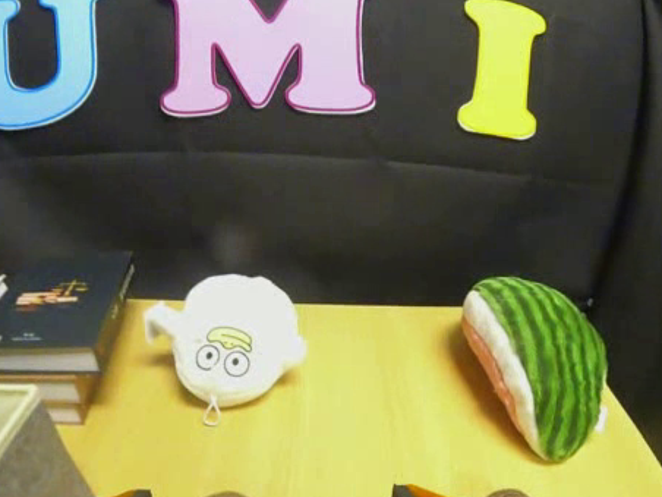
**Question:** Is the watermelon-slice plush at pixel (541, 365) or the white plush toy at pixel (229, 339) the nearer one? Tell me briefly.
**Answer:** That would be the watermelon-slice plush.

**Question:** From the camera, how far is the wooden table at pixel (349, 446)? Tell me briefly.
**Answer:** It's 46.3 centimetres away.

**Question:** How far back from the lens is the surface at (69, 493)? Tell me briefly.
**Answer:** I'd estimate 31.7 centimetres.

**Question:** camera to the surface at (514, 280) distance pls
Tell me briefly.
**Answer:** About 57.4 centimetres from the camera.

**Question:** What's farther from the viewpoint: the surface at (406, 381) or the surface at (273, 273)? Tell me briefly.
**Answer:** The surface at (273, 273) sits farther back.

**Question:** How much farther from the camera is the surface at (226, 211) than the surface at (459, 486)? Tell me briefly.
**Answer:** 42.5 centimetres more distance.

